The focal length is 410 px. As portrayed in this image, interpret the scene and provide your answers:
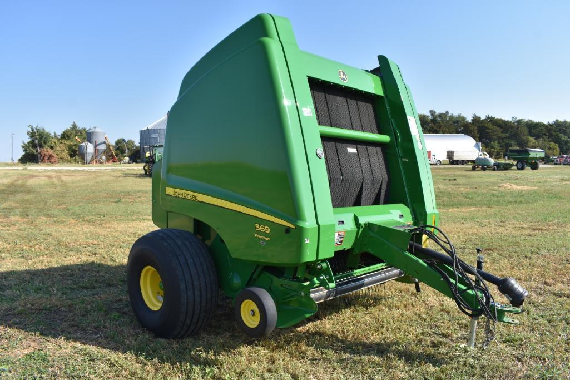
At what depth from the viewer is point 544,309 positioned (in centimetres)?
395

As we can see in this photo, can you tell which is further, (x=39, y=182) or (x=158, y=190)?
(x=39, y=182)

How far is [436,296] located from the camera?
436cm

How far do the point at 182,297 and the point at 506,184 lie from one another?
61.7ft

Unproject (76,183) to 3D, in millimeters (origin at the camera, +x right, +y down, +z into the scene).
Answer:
(-10410, -333, 20344)

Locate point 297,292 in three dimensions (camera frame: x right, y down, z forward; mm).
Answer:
(91, 724, 2885)

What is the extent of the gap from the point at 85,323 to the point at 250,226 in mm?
1927

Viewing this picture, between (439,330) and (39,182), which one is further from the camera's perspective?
(39,182)

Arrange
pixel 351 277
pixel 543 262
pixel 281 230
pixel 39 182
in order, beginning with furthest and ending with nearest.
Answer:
pixel 39 182
pixel 543 262
pixel 351 277
pixel 281 230

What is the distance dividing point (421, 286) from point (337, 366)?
2220mm

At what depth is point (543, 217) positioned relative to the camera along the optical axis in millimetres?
9648

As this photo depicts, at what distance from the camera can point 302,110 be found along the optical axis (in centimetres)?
290

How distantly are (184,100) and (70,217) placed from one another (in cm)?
747

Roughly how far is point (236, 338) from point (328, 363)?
0.83m

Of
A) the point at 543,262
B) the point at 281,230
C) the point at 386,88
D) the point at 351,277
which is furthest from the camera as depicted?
the point at 543,262

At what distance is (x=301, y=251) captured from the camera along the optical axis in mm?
2709

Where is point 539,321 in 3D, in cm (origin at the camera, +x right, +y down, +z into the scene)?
(229, 118, 366)

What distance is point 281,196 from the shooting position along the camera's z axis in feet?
9.14

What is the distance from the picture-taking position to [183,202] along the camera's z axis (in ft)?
12.3

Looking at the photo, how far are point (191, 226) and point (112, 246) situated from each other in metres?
3.66

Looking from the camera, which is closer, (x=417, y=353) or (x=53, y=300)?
(x=417, y=353)

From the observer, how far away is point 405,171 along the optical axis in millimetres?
3885

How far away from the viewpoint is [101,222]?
9.23 meters
